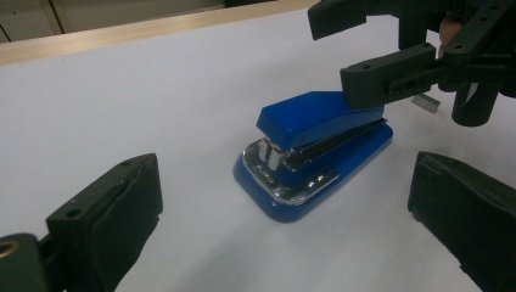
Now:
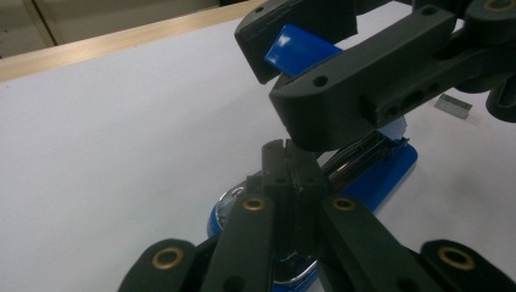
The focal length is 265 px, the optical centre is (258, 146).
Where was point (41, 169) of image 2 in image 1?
[100, 123]
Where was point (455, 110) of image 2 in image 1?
[427, 105]
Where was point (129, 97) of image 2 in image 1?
[163, 75]
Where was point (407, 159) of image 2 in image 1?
[384, 135]
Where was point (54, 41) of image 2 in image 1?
[61, 28]
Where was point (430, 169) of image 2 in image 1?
[402, 145]
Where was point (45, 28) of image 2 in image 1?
[53, 13]
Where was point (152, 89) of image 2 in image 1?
[181, 70]
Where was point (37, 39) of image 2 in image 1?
[44, 24]
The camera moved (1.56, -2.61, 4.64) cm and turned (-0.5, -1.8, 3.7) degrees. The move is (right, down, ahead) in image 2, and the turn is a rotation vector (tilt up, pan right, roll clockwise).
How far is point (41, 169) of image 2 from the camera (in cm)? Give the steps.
In image 1: (100, 123)
Lens distortion: small
With the camera's turn undone = (100, 123) rotated by (0.5, 1.8, -3.7) degrees = (110, 131)
Shift in x = 110 - 41 = 69 px
Pixels from centre = 110 - 258 = -148 px
Depth = (focal length × move right - pixels from centre × move ahead) / shift = (265 × 1.56 - (-148) × 4.64) / 69 = (413.4 - (-686.72)) / 69 = 1100.12 / 69 = 15.9 cm
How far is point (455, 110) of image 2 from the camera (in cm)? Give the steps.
In image 1: (427, 105)
Lens distortion: small
With the camera's turn undone = (427, 105) rotated by (0.5, 1.8, -3.7) degrees = (436, 90)
Shift in y = 90 - 110 = -20 px
Pixels from centre = 90 - 146 = -56 px
Depth = (focal length × move down - pixels from centre × move ahead) / shift = (265 × (-2.61) - (-56) × 4.64) / (-20) = (-691.65 - (-259.84)) / (-20) = -431.81 / (-20) = 21.6 cm
